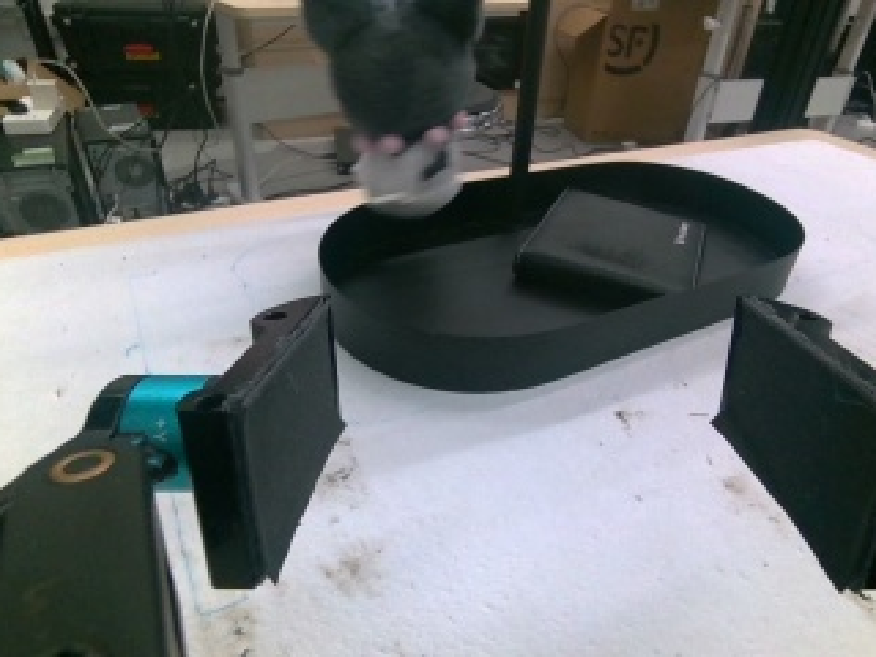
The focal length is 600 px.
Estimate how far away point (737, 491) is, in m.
0.223
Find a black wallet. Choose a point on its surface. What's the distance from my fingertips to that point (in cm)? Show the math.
Where the fingertips would meet: at (529, 368), depth ≈ 11.4 cm
Black wallet: at (606, 247), depth ≈ 34.1 cm
Forward = object depth - fingertip depth = 34.1 - 11.4 = 22.7 cm
Right of the fingertips ≈ 6.3 cm
Down from the fingertips ≈ -5.4 cm
Straight-line distance = √(forward² + right² + down²) = √(22.7² + 6.3² + (-5.4)²) = 24.2 cm
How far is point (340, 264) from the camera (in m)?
0.322
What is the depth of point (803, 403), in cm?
8.6
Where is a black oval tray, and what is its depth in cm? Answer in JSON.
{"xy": [485, 340], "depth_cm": 24.3}
